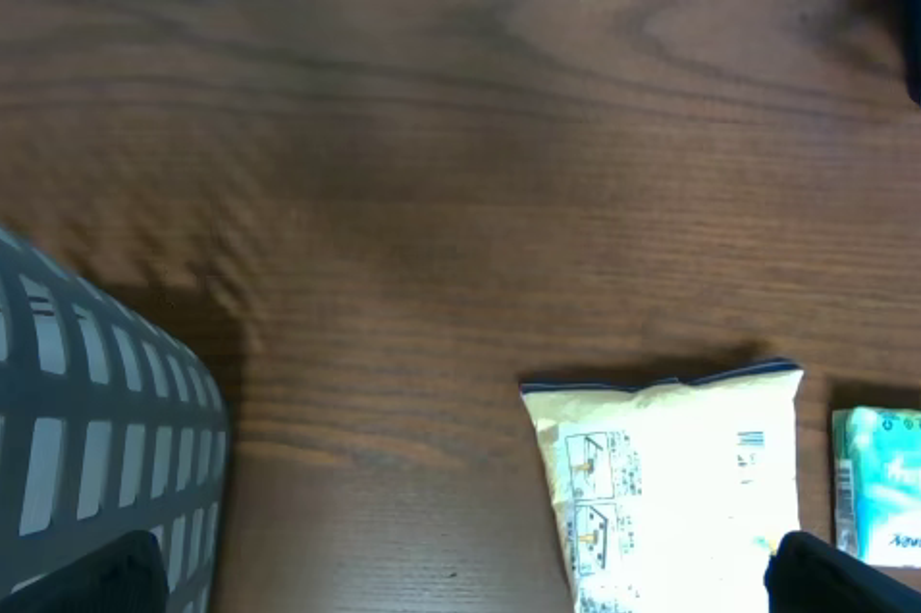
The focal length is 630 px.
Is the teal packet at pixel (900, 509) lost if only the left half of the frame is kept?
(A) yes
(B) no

A

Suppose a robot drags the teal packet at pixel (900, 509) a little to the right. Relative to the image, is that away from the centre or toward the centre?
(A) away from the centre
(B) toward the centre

A

